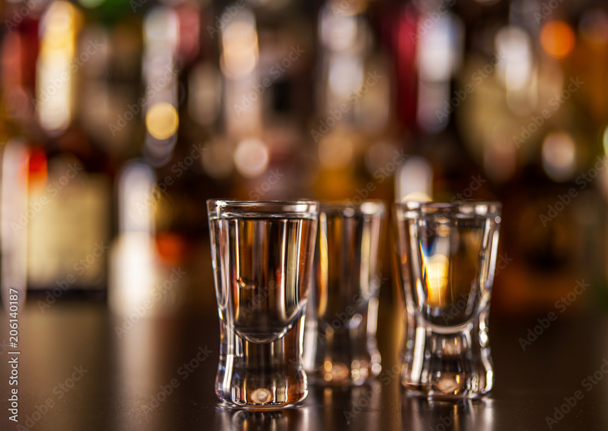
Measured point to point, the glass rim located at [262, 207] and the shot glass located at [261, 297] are 4 cm apart.
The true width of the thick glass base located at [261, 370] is 3 cm.
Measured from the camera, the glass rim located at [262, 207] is 47 cm away.
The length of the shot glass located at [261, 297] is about 8 cm.
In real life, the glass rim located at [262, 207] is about 5 cm long.
